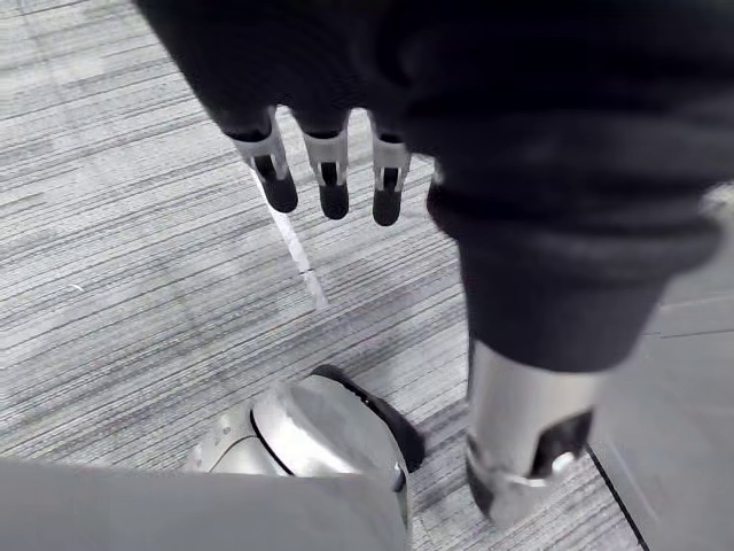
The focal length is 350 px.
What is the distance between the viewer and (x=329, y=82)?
58 mm

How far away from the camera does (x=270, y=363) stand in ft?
1.526

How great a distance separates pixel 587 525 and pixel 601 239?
60.0cm

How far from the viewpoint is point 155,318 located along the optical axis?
0.459m

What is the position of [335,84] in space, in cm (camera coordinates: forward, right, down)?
(5.8, -0.7, -3.4)

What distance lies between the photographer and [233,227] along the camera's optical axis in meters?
0.503

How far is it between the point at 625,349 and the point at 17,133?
0.743m

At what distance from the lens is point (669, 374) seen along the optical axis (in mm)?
325

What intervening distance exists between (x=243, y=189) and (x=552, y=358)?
0.534 metres

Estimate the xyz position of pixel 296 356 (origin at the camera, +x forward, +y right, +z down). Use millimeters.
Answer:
(472, -108, 94)

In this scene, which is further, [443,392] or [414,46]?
[443,392]

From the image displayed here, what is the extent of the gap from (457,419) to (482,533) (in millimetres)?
143

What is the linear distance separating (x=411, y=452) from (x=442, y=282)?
243 millimetres

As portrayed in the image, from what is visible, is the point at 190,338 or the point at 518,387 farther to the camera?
the point at 190,338

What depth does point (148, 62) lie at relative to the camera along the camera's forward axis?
549 mm

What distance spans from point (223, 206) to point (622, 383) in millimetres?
563

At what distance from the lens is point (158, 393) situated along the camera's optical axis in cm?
43.9

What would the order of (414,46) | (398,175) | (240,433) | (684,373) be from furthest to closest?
(684,373) > (240,433) > (398,175) > (414,46)

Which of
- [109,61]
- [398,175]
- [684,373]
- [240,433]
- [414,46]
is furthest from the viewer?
[109,61]

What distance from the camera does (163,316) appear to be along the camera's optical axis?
461 mm

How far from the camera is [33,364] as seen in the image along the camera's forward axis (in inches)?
16.83

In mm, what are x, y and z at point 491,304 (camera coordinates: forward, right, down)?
(66, 22, 3)
